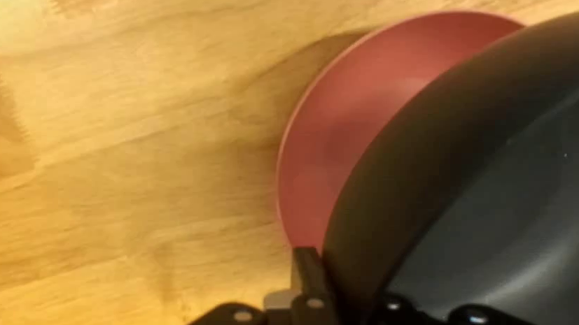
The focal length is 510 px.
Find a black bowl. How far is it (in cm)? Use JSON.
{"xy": [556, 211], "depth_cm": 19.9}
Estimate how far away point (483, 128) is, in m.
0.109
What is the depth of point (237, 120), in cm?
32.8
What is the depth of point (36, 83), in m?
0.319
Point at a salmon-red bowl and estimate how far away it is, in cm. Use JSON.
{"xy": [339, 125], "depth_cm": 32.5}
